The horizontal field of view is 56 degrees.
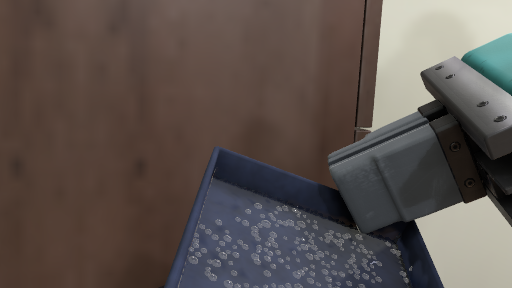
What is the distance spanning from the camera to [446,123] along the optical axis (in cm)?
21.0

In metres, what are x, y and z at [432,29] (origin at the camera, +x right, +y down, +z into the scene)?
(0.365, -0.237, 0.986)

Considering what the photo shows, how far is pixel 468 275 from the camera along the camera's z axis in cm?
110.3

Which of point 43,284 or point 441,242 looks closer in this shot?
point 43,284

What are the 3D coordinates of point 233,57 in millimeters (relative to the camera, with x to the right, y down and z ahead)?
(-20, -76, 421)

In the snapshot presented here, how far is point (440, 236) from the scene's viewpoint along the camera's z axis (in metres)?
1.06

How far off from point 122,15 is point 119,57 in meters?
0.03

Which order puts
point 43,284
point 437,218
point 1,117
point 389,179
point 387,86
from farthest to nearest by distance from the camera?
point 437,218, point 387,86, point 43,284, point 1,117, point 389,179

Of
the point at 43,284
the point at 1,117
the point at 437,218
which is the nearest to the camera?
the point at 1,117

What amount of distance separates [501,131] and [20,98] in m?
0.34

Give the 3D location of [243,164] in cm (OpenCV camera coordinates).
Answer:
(-0.6, 1.0, 23.7)

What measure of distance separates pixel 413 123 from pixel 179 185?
0.809ft

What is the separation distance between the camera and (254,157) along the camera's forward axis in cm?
44.0

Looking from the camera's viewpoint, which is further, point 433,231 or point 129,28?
point 433,231

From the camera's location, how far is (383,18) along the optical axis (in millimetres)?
952

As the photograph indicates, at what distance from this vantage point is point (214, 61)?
1.369 ft

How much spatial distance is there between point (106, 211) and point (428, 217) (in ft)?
2.70

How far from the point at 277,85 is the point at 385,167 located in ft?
0.76

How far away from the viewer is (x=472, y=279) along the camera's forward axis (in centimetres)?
110.8

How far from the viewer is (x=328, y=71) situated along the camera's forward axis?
1.471 ft

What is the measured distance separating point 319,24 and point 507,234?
3.017ft

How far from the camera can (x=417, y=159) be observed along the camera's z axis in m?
0.22

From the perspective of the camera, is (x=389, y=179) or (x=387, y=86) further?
(x=387, y=86)
